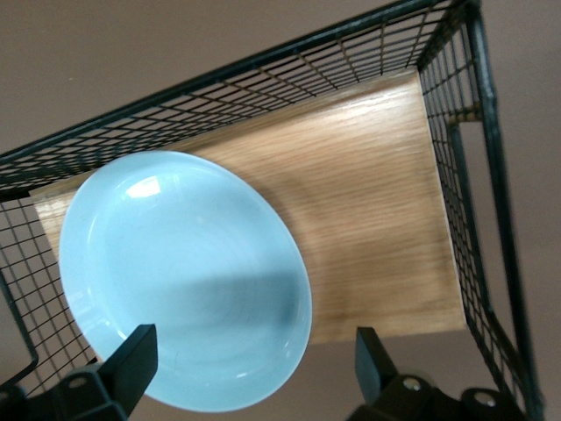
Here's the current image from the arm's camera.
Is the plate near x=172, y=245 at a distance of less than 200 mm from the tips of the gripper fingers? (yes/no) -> Yes.
